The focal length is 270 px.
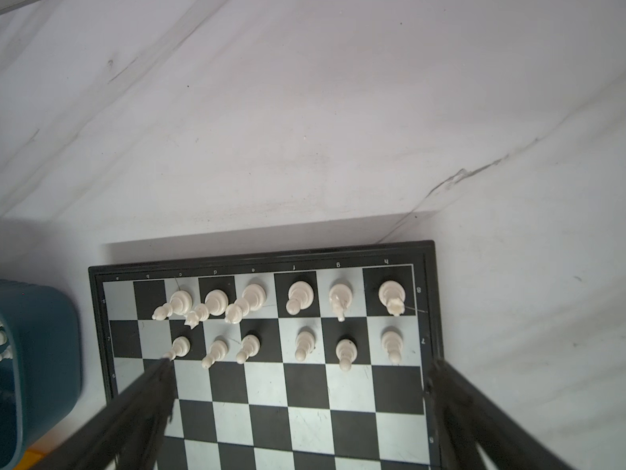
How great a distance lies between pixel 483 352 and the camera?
21.7cm

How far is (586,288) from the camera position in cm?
19.9

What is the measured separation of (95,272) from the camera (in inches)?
9.99

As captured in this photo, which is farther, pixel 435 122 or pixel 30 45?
pixel 30 45

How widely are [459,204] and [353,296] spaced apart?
0.103 meters

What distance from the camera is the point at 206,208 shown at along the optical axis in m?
0.248

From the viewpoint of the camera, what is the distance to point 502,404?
219 millimetres

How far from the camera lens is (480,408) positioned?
2.90 inches

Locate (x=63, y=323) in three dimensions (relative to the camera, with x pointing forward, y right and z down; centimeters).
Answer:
(27.4, -26.5, 8.8)

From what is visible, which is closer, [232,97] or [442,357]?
[442,357]

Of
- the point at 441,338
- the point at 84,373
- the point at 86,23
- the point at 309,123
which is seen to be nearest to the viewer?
the point at 441,338

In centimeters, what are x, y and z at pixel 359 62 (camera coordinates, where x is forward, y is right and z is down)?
(20.9, 3.6, -12.9)

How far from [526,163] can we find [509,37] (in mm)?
83

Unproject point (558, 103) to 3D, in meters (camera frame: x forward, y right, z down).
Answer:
(0.189, 0.168, -0.085)

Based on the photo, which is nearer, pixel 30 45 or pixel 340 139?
pixel 340 139

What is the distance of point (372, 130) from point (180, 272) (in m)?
0.201

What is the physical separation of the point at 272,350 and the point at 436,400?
15.7 centimetres

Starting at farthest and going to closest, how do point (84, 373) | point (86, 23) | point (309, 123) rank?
point (84, 373) → point (86, 23) → point (309, 123)

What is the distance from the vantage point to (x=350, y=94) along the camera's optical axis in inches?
8.37

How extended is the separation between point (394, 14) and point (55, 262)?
16.25 inches

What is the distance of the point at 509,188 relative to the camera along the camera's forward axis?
20.0 centimetres

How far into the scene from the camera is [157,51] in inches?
9.45

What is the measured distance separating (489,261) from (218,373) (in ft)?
0.782
